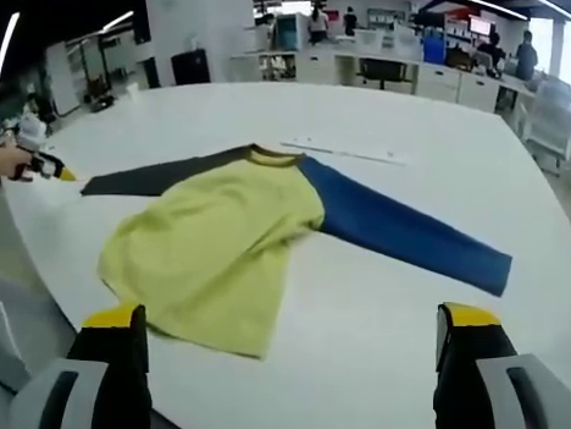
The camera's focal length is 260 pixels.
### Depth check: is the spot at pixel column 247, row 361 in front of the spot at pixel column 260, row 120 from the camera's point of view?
Yes.

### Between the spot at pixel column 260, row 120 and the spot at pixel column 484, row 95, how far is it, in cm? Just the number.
214.5

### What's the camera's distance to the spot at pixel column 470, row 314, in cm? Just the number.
7.7

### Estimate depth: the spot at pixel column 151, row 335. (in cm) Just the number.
27.1

